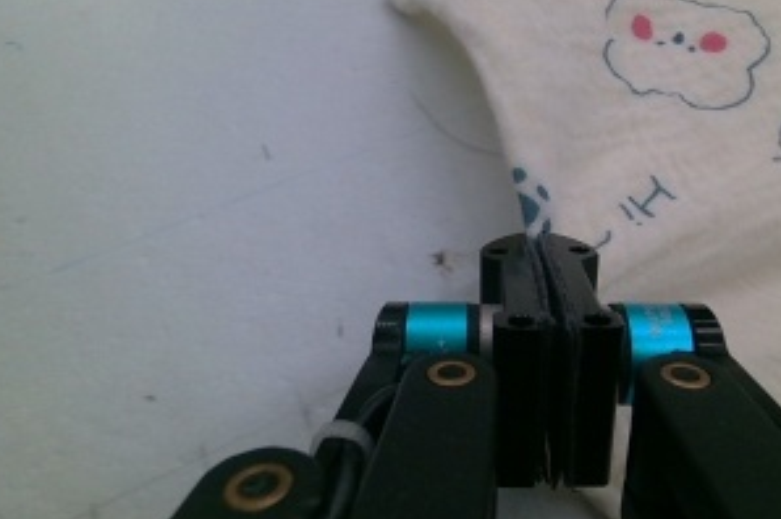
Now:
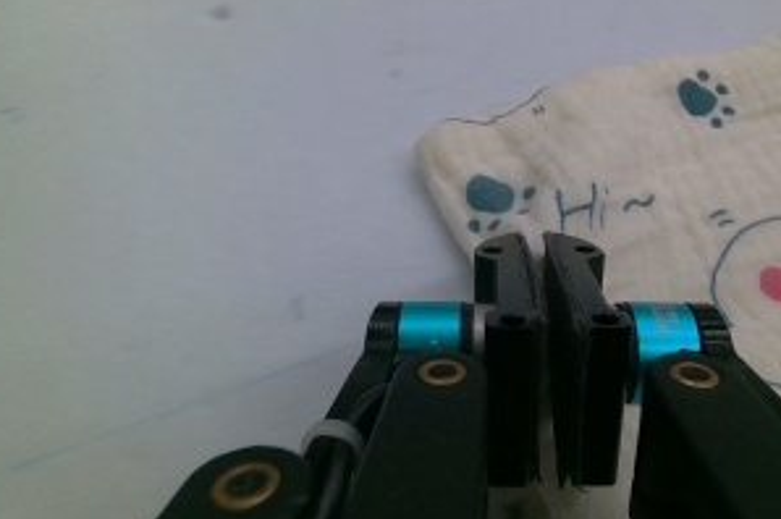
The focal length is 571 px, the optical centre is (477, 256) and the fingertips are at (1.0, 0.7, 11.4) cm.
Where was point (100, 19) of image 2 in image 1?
out of view
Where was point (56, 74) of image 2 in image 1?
[47, 14]
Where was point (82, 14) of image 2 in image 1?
out of view
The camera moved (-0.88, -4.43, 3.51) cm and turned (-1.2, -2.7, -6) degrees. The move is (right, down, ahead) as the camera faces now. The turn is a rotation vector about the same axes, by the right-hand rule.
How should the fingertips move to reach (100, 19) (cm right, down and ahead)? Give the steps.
In image 1: out of view, so can't triangulate
Depth ≈ 16.8 cm
Right of the camera ≈ -11.2 cm
Down from the camera ≈ -7.1 cm
Offset = (right, down, depth) − fingertips = (-11.2, -7.1, 16.8) − (1.0, 0.7, 11.4) = (-12.2, -7.8, 5.4) cm
Would the fingertips close on that exact spot? no
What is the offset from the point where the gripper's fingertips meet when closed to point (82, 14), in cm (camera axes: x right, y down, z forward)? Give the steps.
In image 1: out of view, so can't triangulate
Depth ≈ 16.9 cm
Right of the camera ≈ -11.8 cm
Down from the camera ≈ -7.3 cm
Offset = (right, down, depth) − fingertips = (-11.8, -7.3, 16.9) − (1.0, 0.7, 11.4) = (-12.8, -8.0, 5.5) cm
Would the fingertips close on that exact spot? no
